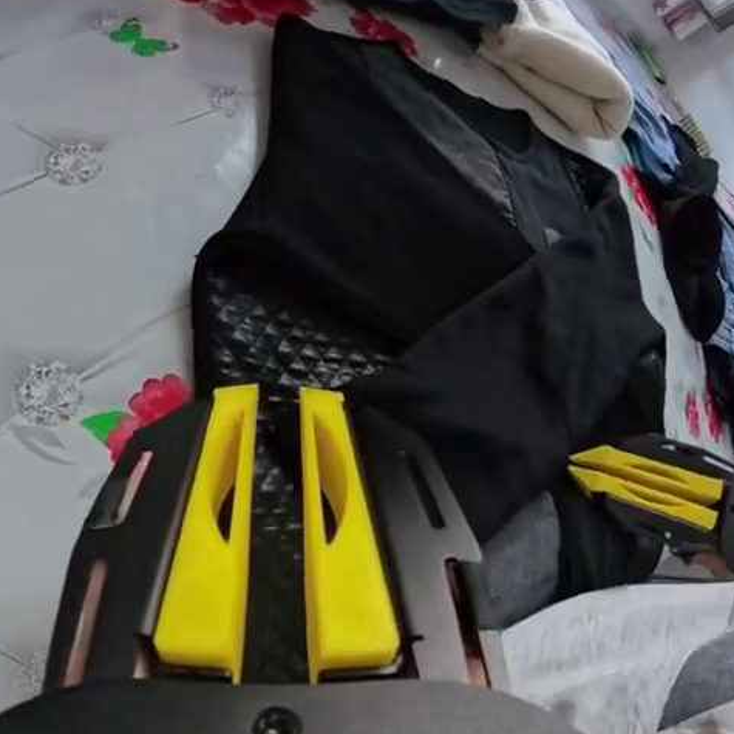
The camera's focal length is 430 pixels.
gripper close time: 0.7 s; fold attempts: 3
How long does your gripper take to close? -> 0.7 s
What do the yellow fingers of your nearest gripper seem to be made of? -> They seem to be made of plastic.
how far away is the cream garment near <558, 78> from the black long sleeve near <407, 240>
In centimeters, please. -> 44.2 cm
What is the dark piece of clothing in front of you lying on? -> A white surface with a floral pattern
camera-to-point at <326, 84> minus camera-to-point at <138, 546> in centimeters? -> 23.0 cm
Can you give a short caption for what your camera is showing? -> A gripper with yellow fingers reaches toward a black garment laid on a flower-patterned surface.
